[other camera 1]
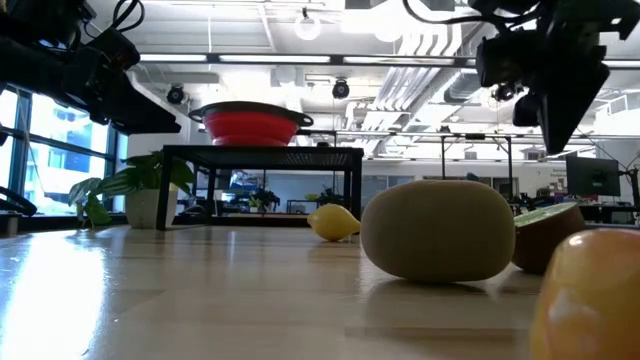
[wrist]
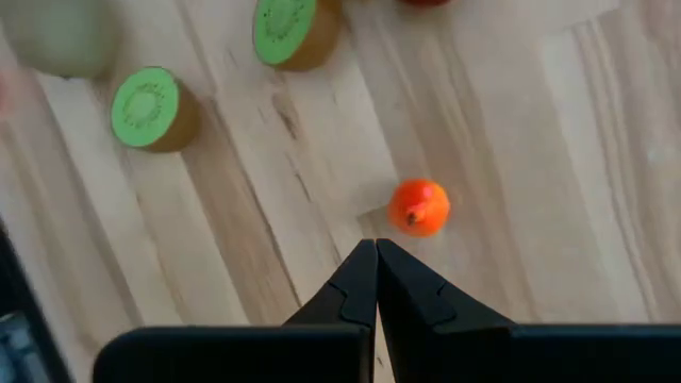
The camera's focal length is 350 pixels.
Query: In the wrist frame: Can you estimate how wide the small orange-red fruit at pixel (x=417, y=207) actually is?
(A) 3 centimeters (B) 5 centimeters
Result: A
